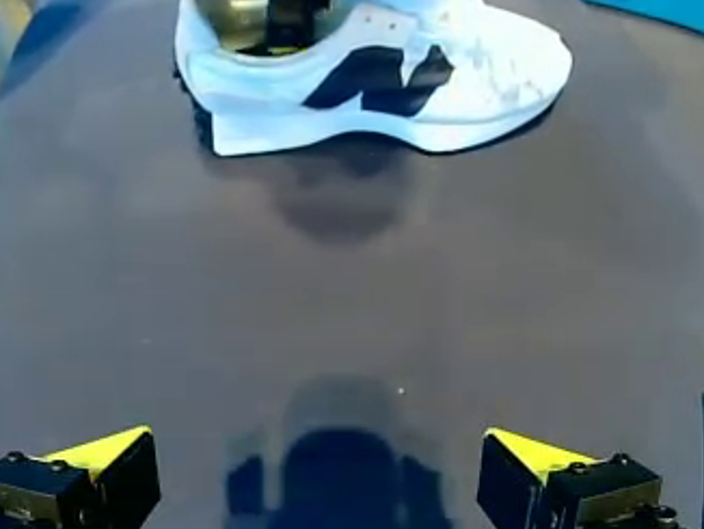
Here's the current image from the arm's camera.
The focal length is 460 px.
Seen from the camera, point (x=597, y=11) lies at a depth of 390 mm.
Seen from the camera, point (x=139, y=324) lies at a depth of 279 mm.
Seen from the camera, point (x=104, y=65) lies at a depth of 356 mm.
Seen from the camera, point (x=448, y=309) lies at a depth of 285 mm.
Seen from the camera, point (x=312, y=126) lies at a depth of 301 mm.
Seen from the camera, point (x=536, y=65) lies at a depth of 289 mm.
